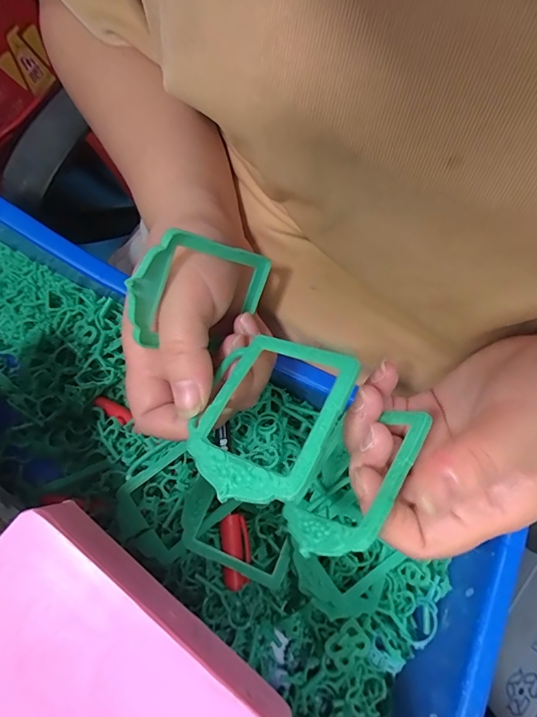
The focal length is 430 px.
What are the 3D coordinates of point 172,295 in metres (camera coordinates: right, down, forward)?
(-0.040, -0.026, 0.177)

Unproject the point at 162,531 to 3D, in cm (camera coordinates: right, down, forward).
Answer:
(-6.4, 10.4, 25.7)

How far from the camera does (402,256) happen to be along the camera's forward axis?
180 mm

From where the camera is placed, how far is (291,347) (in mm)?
183

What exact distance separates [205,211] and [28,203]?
25.0cm

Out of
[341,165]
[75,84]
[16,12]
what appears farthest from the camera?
[16,12]

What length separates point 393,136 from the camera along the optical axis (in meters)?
0.142

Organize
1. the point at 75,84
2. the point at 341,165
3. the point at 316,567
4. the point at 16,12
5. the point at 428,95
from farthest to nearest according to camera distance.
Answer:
1. the point at 16,12
2. the point at 75,84
3. the point at 316,567
4. the point at 341,165
5. the point at 428,95

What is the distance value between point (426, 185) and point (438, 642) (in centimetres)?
23.7

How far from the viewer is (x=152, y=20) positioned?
0.622ft

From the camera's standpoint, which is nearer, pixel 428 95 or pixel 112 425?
pixel 428 95

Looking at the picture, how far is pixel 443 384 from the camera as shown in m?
0.212

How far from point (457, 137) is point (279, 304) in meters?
0.126

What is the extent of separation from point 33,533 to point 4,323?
23.8 centimetres

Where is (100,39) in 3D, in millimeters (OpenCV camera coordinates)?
(-97, -184, 245)

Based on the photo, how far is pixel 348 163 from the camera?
6.07 inches

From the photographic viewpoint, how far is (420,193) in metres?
0.153

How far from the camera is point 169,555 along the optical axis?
0.242 meters

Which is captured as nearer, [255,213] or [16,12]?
[255,213]

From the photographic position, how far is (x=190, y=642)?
0.397 feet

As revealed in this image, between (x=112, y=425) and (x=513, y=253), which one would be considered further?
(x=112, y=425)

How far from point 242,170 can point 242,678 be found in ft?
0.777

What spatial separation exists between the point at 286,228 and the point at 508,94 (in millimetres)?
128
